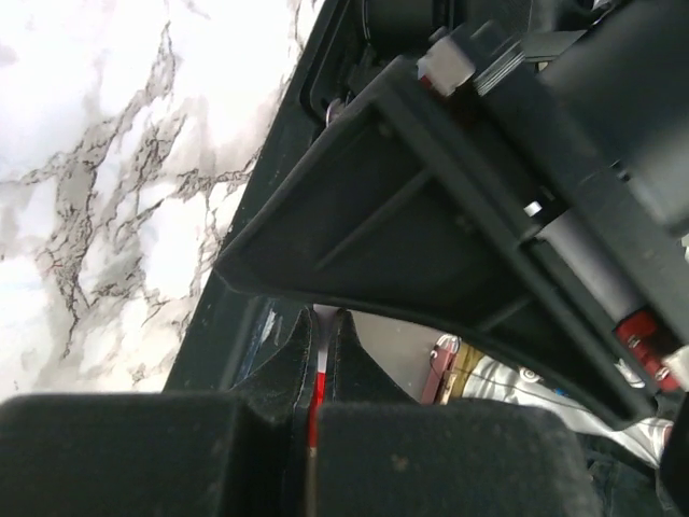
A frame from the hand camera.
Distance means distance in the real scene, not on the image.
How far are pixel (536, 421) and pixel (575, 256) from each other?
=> 7.3 cm.
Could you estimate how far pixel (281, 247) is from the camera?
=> 12.2 cm.
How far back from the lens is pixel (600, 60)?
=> 9.4 cm.
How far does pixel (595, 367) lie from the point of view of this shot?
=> 9.9 cm.
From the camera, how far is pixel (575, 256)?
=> 9.4 cm.
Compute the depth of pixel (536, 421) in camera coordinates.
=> 3.3 cm.
